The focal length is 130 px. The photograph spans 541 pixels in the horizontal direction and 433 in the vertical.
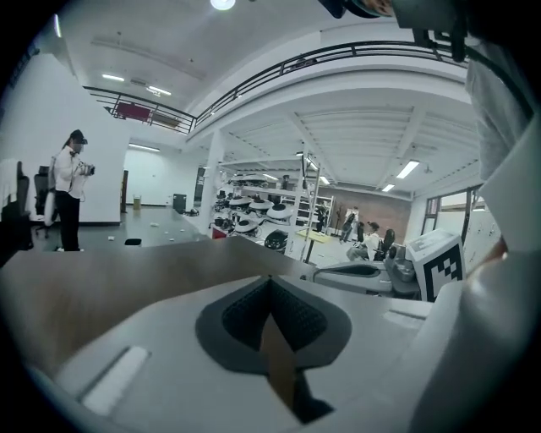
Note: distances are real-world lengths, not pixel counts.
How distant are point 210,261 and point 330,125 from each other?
2.720 m

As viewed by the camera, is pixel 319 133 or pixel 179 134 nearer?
pixel 319 133

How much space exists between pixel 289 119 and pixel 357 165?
2.797 m

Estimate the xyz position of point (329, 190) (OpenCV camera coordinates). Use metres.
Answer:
(2.566, -0.981, 5.172)

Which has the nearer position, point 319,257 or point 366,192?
point 319,257

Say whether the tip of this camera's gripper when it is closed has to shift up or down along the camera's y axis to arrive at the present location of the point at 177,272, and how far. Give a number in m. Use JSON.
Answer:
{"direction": "down", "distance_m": 0.138}

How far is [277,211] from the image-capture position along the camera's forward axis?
1.523 meters

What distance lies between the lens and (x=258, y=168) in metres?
2.377

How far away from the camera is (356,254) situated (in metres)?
2.396

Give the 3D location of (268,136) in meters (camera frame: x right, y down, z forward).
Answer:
(-0.035, -1.936, 2.928)

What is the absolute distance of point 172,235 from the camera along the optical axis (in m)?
2.190

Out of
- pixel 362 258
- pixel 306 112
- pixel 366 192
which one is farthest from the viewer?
pixel 366 192

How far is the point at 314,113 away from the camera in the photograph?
1.764m

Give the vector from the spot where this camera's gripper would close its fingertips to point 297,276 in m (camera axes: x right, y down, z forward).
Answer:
(0.102, 0.192, 0.352)

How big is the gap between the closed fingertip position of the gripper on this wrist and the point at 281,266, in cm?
45.0

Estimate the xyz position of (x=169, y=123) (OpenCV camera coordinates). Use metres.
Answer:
(-3.530, -3.187, 3.225)

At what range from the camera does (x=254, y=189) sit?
1.745 metres

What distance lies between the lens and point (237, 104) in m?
1.825

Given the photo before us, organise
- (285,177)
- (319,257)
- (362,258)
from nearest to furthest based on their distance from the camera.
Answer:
(285,177), (362,258), (319,257)

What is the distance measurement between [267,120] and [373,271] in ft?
9.385

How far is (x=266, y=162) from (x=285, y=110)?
0.838m

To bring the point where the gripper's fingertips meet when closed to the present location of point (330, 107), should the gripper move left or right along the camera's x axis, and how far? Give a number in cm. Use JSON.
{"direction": "right", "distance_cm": 91.9}

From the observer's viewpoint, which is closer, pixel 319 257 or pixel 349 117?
pixel 349 117

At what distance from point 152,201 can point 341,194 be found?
24.319 ft

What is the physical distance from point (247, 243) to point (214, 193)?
217.8 centimetres

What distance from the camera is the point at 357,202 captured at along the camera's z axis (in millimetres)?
4455

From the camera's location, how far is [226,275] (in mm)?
397
